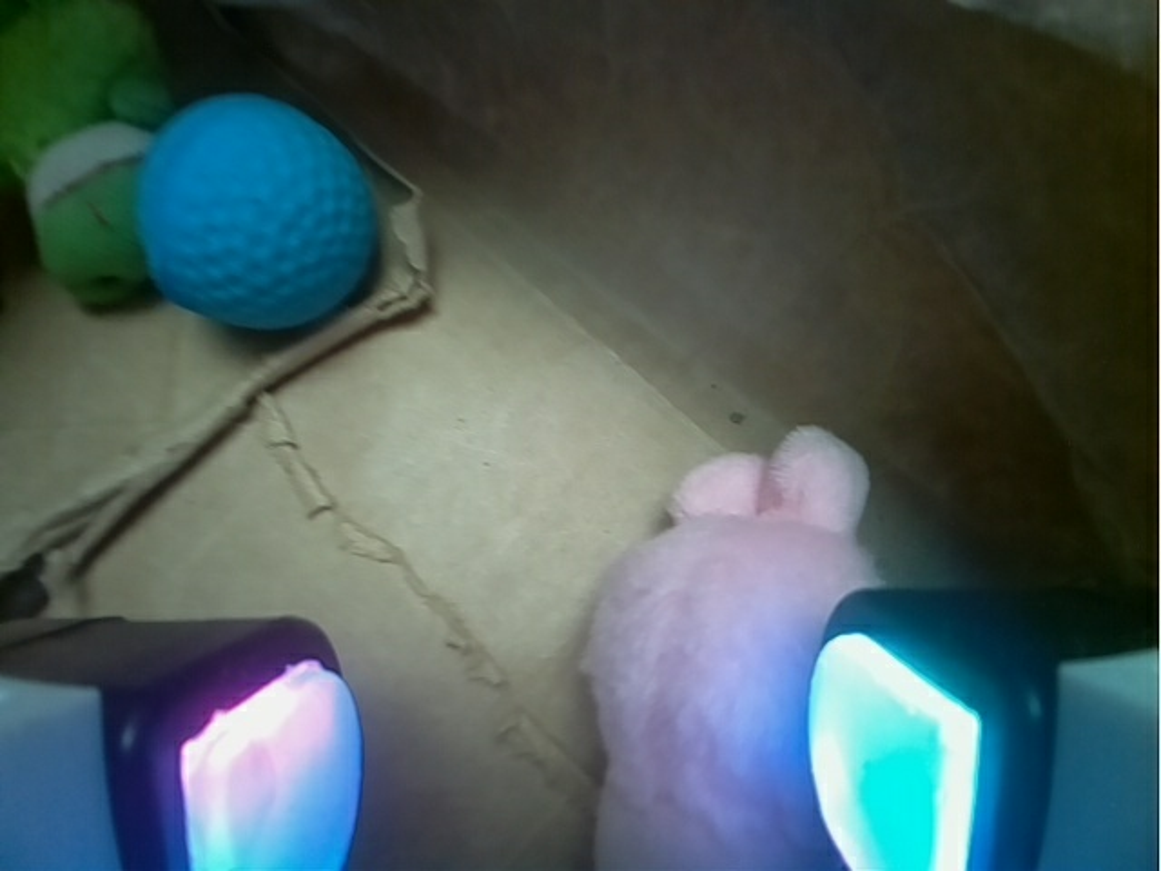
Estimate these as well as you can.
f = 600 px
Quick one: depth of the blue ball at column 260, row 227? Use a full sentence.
The estimated depth of the blue ball at column 260, row 227 from the camera is 9.4 cm.
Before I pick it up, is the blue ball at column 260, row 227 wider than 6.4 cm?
no
